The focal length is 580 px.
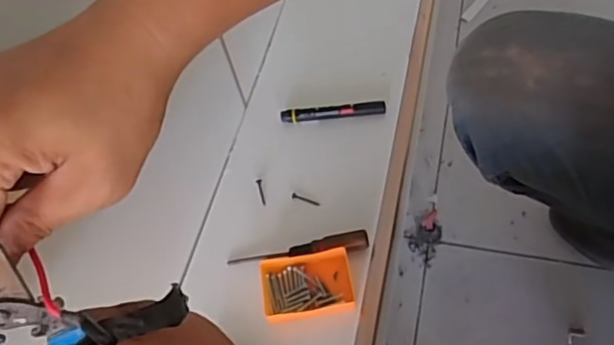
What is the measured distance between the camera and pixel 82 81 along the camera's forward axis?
249mm

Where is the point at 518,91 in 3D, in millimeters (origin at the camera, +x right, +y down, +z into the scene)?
(185, -70, 501)

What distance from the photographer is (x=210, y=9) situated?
279 millimetres

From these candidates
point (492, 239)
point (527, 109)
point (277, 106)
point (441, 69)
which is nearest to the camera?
point (527, 109)

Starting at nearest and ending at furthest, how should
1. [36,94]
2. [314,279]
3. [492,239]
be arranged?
[36,94]
[314,279]
[492,239]

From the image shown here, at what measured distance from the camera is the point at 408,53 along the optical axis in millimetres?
775

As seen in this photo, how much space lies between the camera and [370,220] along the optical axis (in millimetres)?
661

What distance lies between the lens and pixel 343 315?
2.003ft

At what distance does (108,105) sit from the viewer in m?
0.26

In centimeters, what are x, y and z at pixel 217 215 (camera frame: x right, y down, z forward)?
(-10.3, 4.9, 67.6)

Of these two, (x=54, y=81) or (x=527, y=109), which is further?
(x=527, y=109)

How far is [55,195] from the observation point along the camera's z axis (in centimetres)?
26.6

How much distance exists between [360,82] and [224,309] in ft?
1.10

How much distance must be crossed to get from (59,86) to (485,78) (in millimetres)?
379

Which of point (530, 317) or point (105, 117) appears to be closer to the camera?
point (105, 117)

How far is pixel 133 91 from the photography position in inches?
10.38

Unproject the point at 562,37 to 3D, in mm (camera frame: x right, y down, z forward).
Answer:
(224, -118, 500)

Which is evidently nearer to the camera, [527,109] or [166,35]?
[166,35]

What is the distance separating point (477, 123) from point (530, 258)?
34.1cm

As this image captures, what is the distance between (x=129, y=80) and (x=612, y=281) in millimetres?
715

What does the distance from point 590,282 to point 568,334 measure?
0.256ft

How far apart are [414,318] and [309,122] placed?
300mm

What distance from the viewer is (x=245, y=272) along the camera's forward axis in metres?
0.64
